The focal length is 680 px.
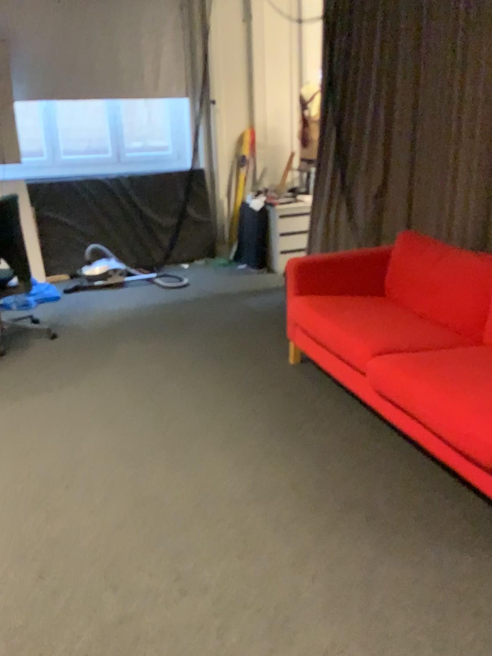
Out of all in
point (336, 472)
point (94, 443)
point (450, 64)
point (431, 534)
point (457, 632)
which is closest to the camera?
point (457, 632)

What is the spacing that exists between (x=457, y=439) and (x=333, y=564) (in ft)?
2.05

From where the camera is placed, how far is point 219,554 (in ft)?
7.80

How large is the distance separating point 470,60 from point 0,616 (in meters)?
3.50

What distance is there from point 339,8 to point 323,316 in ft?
8.29

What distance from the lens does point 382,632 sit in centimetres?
201

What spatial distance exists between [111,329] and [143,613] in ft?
9.29

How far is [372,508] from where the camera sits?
2597mm

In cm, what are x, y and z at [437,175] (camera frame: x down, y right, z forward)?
(-95, 119, 418)

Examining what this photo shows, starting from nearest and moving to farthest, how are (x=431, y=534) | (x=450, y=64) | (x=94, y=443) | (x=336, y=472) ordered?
(x=431, y=534)
(x=336, y=472)
(x=94, y=443)
(x=450, y=64)

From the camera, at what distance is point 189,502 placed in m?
2.70

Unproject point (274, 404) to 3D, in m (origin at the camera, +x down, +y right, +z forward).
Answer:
(0.39, 0.15, 3.54)

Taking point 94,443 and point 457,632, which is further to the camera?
point 94,443

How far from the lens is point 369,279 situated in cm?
399

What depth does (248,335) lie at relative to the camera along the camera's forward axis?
4562 mm

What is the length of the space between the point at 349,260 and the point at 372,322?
67cm

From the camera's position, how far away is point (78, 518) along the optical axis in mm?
2625

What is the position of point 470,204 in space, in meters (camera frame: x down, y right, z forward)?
(-0.72, 1.31, 3.93)

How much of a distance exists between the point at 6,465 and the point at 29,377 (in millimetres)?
1025

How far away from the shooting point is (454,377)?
2.68 metres

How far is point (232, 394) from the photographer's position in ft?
12.0

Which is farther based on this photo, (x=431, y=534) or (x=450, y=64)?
(x=450, y=64)
